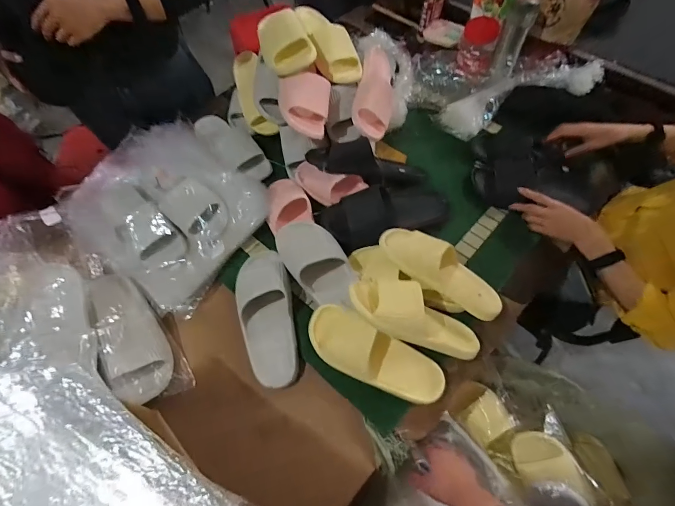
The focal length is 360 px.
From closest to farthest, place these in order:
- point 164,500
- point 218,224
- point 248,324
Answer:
point 164,500, point 248,324, point 218,224

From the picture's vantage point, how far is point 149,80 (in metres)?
0.960

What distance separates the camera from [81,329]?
2.017 ft

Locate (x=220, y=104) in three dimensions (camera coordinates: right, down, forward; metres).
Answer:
(-0.344, -0.435, 1.073)

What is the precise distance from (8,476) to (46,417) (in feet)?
0.193

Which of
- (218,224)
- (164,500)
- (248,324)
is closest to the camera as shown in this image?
(164,500)

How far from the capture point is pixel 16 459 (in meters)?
0.373

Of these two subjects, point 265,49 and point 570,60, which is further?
point 570,60

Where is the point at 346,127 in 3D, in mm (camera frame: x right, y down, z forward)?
(22, -304, 891)

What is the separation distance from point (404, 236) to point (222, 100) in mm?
742

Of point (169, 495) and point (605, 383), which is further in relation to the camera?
point (605, 383)

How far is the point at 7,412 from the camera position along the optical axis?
39.4 centimetres

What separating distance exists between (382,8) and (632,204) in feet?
3.269

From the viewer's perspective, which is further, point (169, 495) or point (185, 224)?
point (185, 224)

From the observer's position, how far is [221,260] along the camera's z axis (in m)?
0.790

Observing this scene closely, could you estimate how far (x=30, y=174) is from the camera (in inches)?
47.34

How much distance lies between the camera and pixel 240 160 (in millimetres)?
927

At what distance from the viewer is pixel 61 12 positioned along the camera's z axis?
71.1 centimetres

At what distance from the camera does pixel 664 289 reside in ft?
2.386

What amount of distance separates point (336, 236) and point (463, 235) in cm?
29.3

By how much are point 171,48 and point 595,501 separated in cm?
136.4

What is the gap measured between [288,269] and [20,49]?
812mm

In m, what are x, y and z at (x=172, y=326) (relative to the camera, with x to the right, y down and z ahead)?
(-0.343, 0.153, 0.743)
